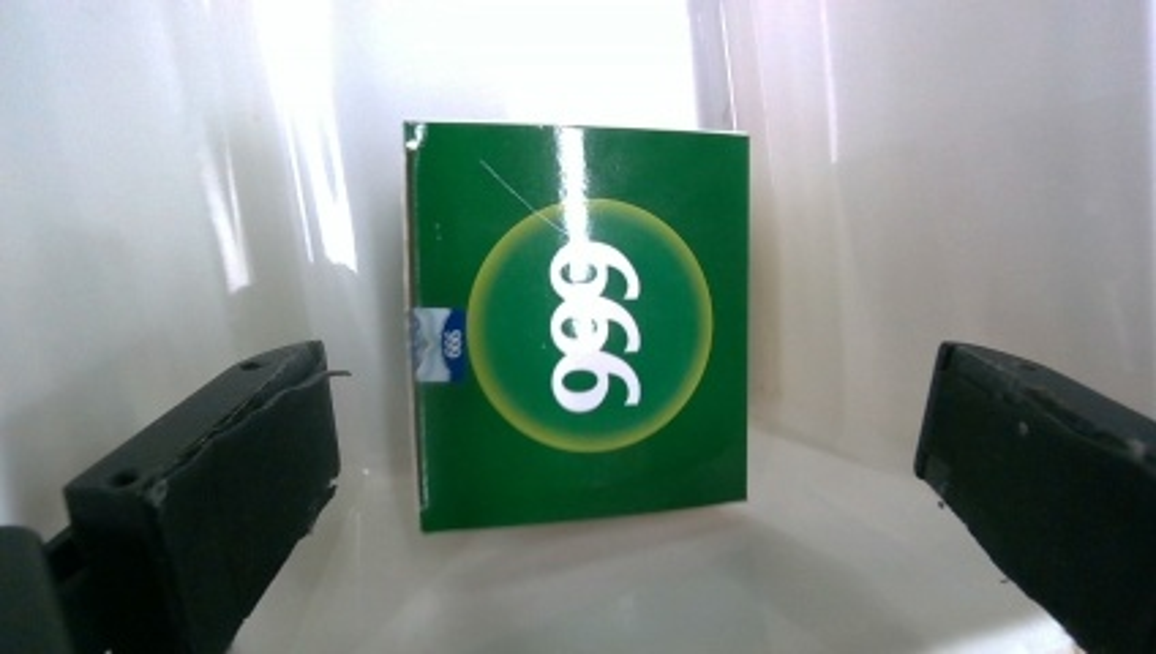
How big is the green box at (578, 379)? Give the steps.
Physical span ≈ 8.6 cm
Edge pixels: (578, 129), (578, 516)
Span in pixels = 516 − 129 = 387 px
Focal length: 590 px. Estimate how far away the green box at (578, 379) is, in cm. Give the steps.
Depth = focal length × physical span ÷ span in pixels = 590 × 8.6 ÷ 387 = 13.1 cm
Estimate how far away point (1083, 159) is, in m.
0.247
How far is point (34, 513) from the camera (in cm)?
18.1
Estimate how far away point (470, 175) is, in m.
0.125
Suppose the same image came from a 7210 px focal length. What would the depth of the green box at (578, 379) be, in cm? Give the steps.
Depth = focal length × physical span ÷ span in pixels = 7210 × 8.6 ÷ 387 = 160.2 cm
